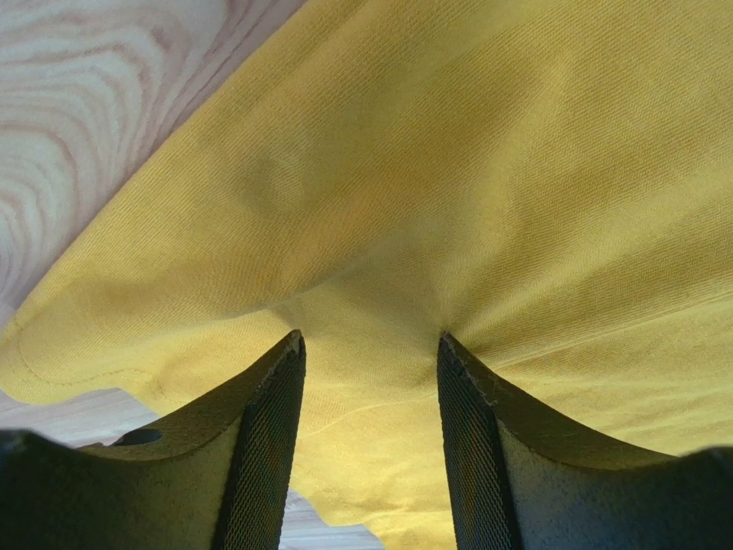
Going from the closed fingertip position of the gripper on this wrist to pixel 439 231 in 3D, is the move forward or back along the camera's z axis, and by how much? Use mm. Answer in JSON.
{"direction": "back", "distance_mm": 33}

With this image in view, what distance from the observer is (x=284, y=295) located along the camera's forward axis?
5.25 inches

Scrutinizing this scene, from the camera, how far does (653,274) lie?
11.3 centimetres

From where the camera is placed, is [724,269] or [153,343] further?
[153,343]

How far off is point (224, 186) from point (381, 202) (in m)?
0.04

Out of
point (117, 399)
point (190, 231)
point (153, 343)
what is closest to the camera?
point (190, 231)

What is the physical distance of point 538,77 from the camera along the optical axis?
88mm

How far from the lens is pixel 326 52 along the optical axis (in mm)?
91

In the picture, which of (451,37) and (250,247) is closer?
(451,37)

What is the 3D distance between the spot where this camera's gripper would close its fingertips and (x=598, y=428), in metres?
0.09

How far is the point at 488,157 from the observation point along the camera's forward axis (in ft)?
0.33

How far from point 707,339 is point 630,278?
1.31 inches

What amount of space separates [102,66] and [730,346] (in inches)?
6.48

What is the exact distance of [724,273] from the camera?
0.11 metres

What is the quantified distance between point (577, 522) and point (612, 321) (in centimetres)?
8.5

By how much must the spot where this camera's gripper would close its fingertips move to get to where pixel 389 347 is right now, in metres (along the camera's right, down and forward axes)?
(0.006, 0.002, 0.001)

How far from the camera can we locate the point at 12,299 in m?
0.18

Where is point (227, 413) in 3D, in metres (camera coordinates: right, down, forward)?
(-0.024, 0.024, 0.084)

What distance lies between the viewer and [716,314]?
0.12 m

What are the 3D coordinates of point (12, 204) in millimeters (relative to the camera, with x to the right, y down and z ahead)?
(-100, -20, 140)

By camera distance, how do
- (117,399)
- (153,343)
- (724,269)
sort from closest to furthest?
(724,269), (153,343), (117,399)

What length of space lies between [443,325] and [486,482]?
6.2 cm

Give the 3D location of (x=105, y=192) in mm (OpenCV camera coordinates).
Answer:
(-68, -21, 130)

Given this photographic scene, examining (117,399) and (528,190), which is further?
(117,399)

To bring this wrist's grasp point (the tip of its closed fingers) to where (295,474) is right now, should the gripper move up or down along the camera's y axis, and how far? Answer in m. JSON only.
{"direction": "down", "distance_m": 0.076}

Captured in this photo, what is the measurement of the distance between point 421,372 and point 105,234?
0.10m

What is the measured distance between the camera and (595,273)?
11.6cm
